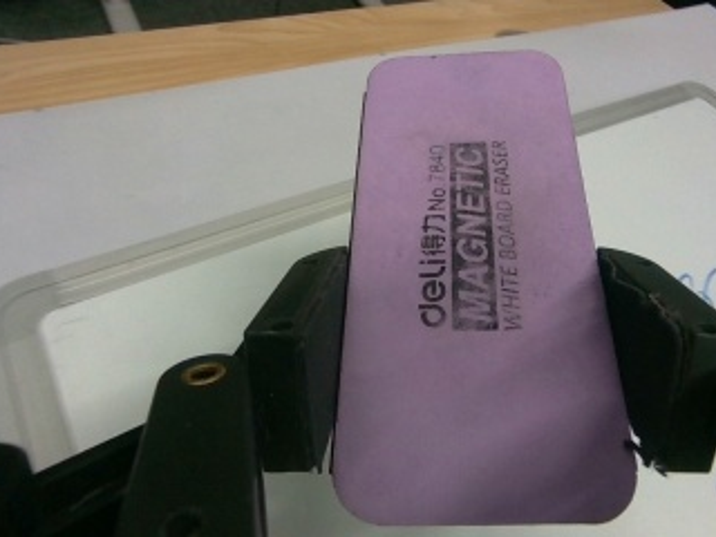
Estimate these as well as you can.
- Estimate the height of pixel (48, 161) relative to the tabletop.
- 0.0 cm.
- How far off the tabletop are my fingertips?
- 8.4 cm.
